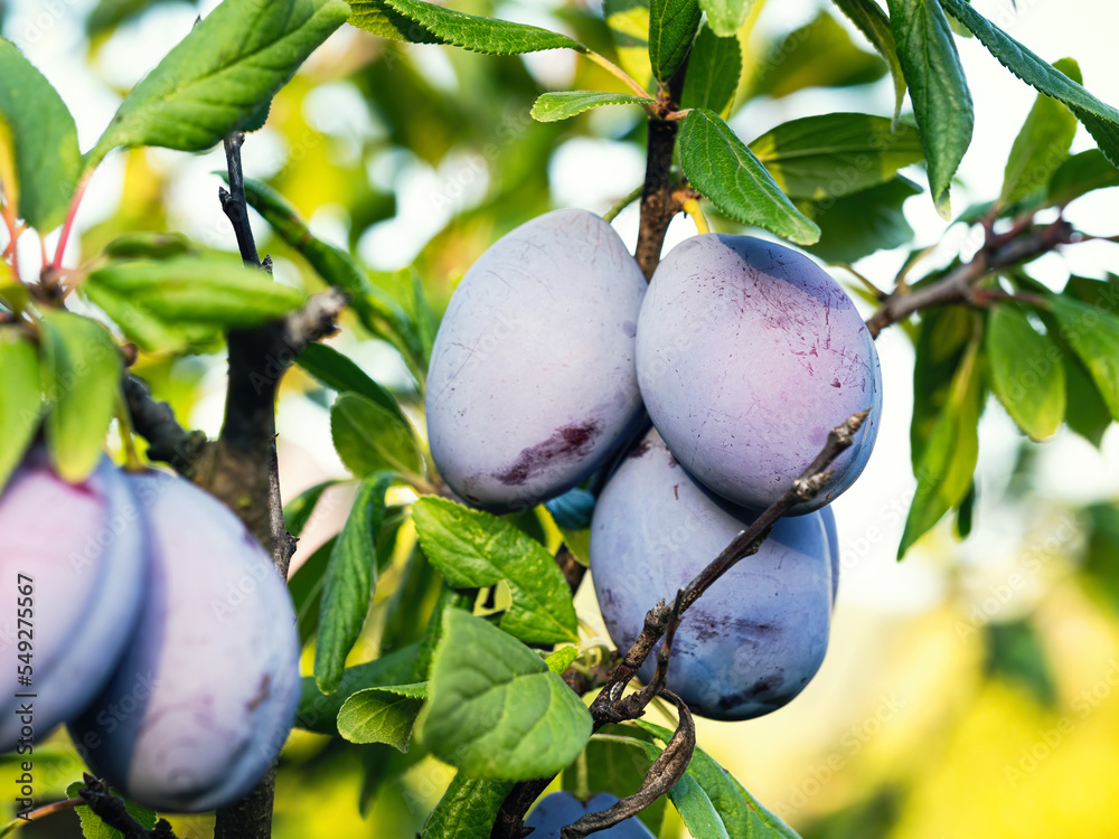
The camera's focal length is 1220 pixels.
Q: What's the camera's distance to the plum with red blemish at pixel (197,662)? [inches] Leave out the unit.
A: 6.0
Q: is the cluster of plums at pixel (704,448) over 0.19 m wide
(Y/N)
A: N
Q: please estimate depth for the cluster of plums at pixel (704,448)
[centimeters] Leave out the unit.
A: 20.8
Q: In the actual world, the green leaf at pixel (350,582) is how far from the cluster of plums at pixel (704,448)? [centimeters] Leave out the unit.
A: 6.5
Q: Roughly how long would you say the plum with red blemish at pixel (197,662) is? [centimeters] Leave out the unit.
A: 4.0
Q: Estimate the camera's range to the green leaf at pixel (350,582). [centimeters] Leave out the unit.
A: 21.2
